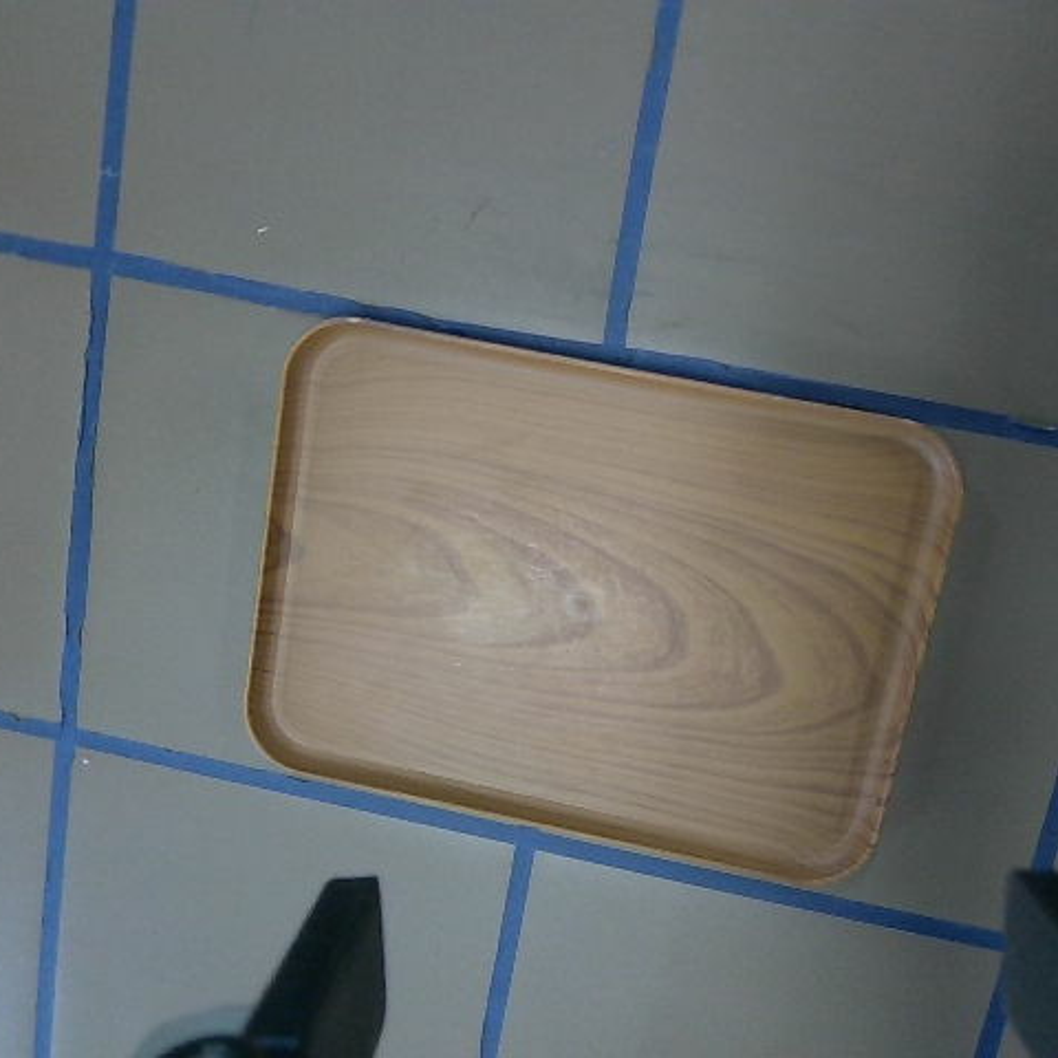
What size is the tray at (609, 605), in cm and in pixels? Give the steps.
Real size ≈ 30.8 cm
Edge pixels: (267, 542), (917, 664)
Apparent size = √((917 - 267)² + (664 - 542)²) = 661 px
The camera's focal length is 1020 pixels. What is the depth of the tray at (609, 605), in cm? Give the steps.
Distance from the camera = focal length · real size / apparent size = 1020 · 30.8 / 661 = 47.5 cm
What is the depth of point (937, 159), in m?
0.43
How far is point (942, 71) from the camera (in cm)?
42.1
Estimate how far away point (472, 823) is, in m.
0.50
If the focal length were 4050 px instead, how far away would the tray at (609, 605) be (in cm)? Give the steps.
Distance from the camera = focal length · real size / apparent size = 4050 · 30.8 / 661 = 188.7 cm
